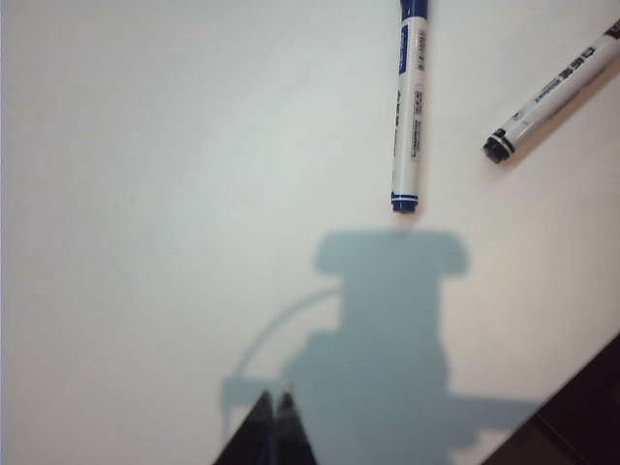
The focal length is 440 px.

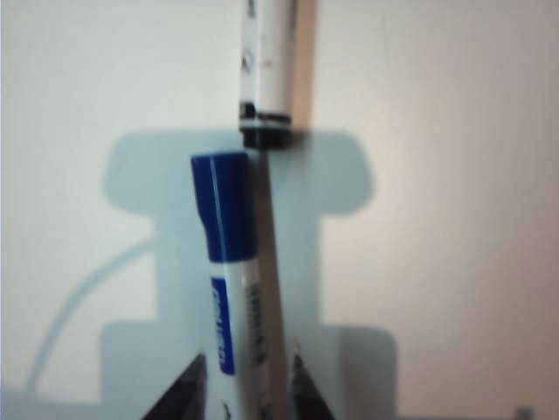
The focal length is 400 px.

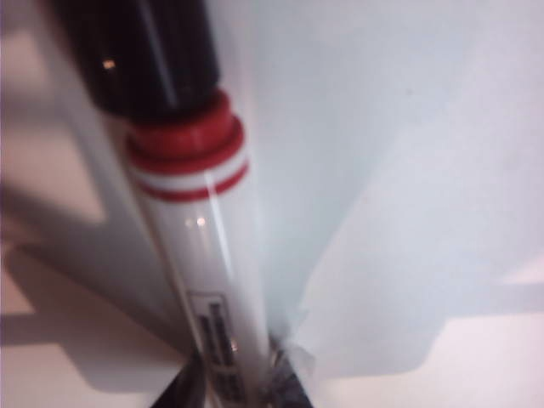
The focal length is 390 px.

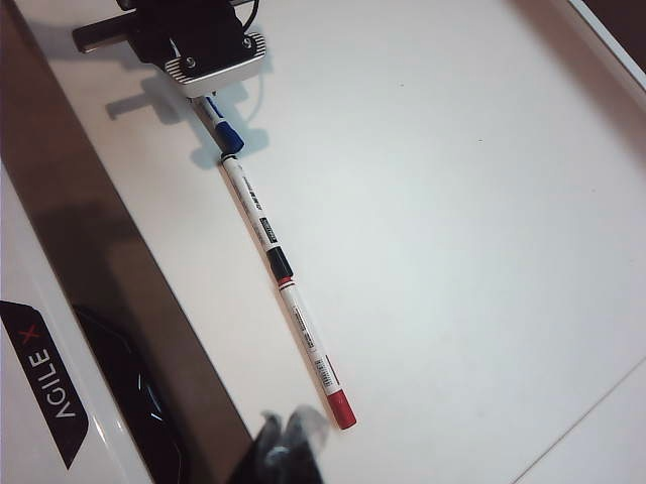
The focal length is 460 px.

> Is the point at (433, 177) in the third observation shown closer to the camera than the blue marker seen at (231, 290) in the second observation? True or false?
true
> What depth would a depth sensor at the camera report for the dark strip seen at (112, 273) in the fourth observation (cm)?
117.2 centimetres
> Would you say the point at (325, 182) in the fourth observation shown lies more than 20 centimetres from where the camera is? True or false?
true
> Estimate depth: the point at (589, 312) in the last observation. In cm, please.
51.5 centimetres
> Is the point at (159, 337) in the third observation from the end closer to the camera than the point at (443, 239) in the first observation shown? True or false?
true
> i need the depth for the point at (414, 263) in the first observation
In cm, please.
25.6 centimetres
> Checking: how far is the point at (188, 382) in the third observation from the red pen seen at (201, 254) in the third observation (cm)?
3.5 centimetres
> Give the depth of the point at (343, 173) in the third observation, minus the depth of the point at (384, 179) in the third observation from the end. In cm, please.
-5.3 centimetres
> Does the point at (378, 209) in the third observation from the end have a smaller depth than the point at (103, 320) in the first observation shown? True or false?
true
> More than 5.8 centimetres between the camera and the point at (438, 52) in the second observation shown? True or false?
true
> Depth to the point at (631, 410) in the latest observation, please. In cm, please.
48.3 centimetres
